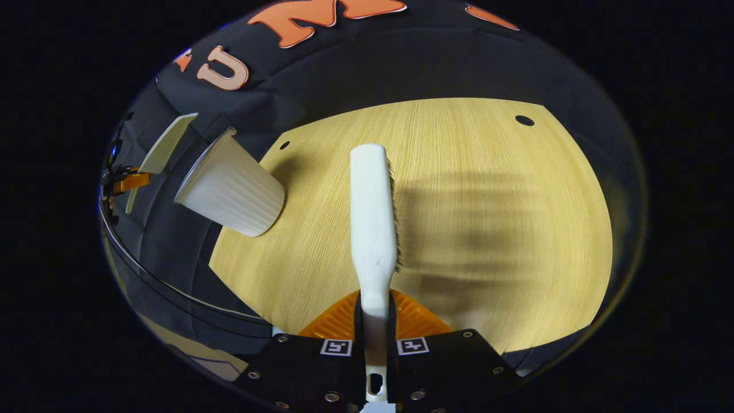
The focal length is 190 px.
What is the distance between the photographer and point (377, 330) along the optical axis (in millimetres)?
95

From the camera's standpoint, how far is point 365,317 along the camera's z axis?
0.327ft

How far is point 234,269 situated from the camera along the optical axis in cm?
30.3

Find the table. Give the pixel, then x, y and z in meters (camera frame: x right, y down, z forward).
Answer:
[487, 230], at (0.134, 0.024, 0.174)

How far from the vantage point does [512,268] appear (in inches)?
5.59

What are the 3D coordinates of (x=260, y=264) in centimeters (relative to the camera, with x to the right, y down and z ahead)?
(-19.4, 11.0, 27.8)

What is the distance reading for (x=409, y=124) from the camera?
308mm

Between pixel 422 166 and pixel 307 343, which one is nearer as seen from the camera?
pixel 307 343

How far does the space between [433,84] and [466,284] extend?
16.72 inches

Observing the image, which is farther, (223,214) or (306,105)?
(306,105)

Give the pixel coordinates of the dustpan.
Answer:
(163,147)

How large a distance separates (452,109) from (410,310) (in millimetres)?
389

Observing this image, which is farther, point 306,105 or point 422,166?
point 306,105

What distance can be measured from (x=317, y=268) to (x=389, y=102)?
0.43 meters

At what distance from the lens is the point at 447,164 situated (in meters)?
0.23

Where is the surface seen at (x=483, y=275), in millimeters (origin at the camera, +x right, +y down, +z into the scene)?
(120, 76, 154)

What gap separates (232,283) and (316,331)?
35.3 cm

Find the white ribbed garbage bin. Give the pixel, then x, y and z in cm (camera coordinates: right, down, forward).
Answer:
(229, 189), at (-20.7, -3.8, 21.6)

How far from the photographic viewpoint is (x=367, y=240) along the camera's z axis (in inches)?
4.28

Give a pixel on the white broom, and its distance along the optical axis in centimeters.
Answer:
(373, 212), 11.3 centimeters

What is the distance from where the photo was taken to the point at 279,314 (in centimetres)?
21.5
